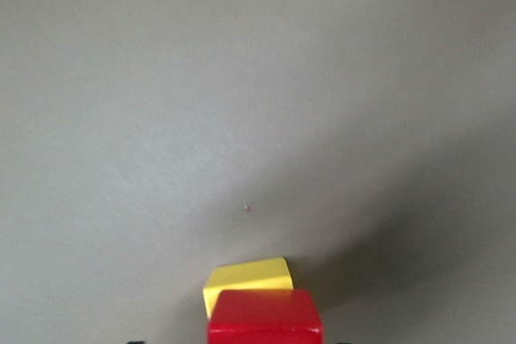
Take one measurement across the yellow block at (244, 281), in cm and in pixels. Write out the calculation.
Actual size ~ 5.5 cm
Opposite edges: (203, 296), (288, 266)
Size in the image = sqrt((288 - 203)**2 + (296 - 266)**2) = 90 px
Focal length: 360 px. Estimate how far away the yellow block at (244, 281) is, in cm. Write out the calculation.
Depth = focal length * actual size / size in the image = 360 * 5.5 / 90 = 22.0 cm
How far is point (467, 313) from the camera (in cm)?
25.2
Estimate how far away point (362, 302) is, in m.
0.249
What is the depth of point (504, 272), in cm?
24.8
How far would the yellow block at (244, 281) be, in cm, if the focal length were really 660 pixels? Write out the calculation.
Depth = focal length * actual size / size in the image = 660 * 5.5 / 90 = 40.3 cm
